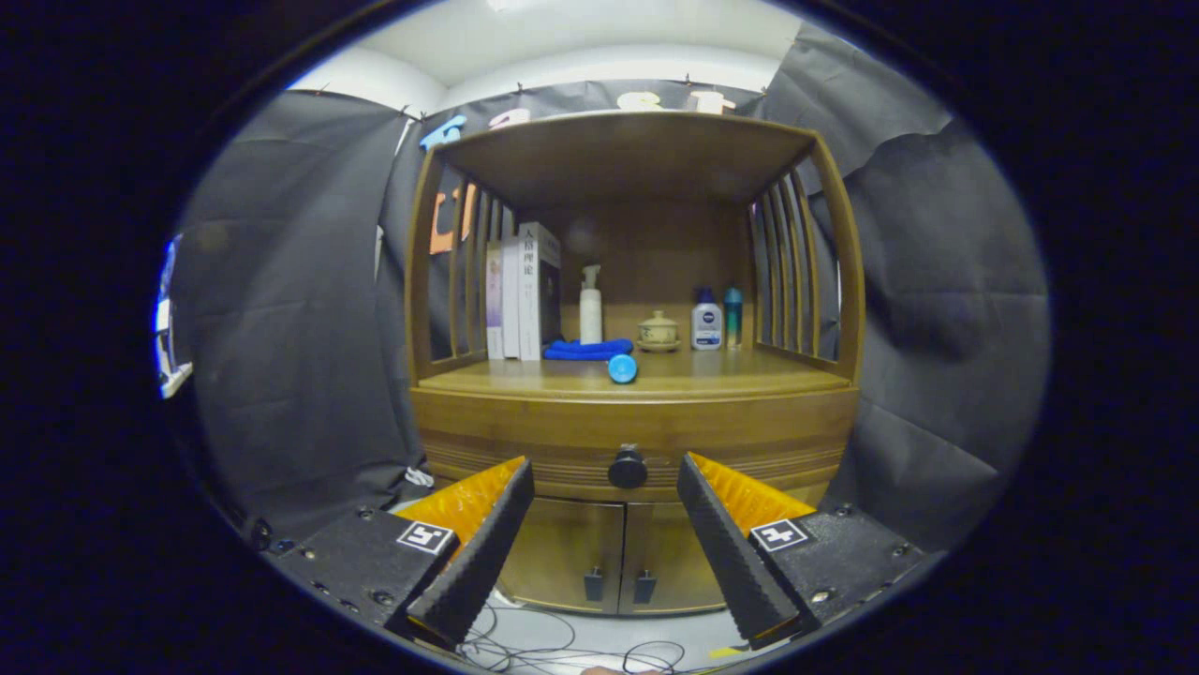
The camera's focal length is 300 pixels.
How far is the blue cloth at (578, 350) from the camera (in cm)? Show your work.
Physical span ≈ 14.7 cm
Edge pixels: (546, 351), (631, 349)
Apparent span = sqrt((631 - 546)^2 + (351 - 349)^2) = 85 px
Depth = focal length * physical span / apparent span = 300 * 14.7 / 85 = 51.9 cm
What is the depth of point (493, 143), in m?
0.309
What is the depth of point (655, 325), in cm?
55.9
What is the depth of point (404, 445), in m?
1.001
